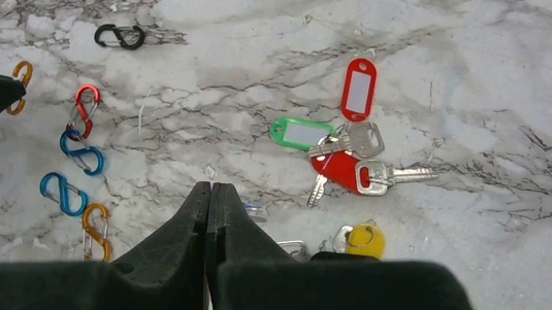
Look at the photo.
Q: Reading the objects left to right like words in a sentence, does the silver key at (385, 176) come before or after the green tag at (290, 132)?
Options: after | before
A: after
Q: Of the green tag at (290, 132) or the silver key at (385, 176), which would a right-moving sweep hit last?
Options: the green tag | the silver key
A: the silver key
